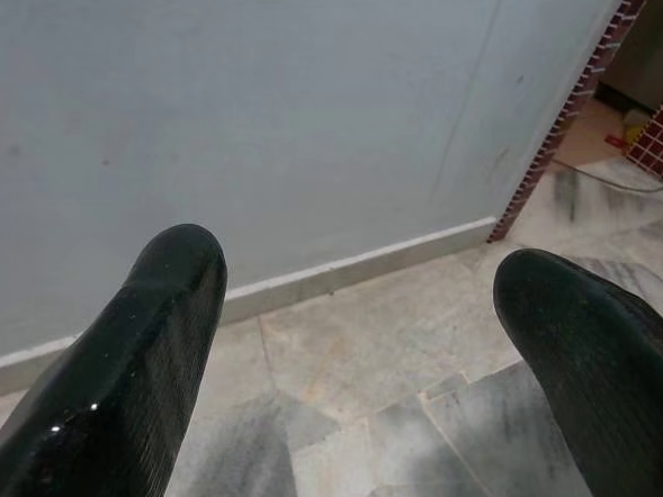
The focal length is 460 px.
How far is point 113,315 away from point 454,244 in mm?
1134

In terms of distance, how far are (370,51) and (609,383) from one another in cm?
67.0

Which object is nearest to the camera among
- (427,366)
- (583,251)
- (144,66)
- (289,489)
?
(144,66)

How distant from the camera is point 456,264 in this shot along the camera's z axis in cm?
114.8

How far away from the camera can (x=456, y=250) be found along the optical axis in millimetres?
1170

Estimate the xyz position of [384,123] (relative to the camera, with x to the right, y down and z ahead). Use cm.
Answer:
(9.1, -21.5, 77.7)

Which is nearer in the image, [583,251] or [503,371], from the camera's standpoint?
[503,371]

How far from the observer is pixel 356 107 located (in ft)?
2.37

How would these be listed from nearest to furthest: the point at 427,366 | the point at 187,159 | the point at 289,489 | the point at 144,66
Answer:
the point at 144,66 → the point at 187,159 → the point at 289,489 → the point at 427,366

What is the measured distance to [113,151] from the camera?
576 millimetres

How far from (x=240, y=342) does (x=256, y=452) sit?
211 millimetres

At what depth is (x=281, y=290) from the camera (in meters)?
0.93

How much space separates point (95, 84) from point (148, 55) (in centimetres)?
6.8

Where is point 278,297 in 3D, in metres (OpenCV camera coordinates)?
(-0.108, 0.101, 0.939)

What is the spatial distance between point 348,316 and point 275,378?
0.692 ft

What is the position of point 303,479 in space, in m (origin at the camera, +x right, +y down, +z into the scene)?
(-0.046, 0.383, 0.754)

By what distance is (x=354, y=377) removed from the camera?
2.910 ft

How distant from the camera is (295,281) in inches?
36.75

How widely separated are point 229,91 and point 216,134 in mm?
63

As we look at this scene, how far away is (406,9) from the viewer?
0.64 m

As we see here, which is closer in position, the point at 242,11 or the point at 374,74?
the point at 242,11

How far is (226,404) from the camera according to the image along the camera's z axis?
813mm

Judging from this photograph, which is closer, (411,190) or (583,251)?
(411,190)
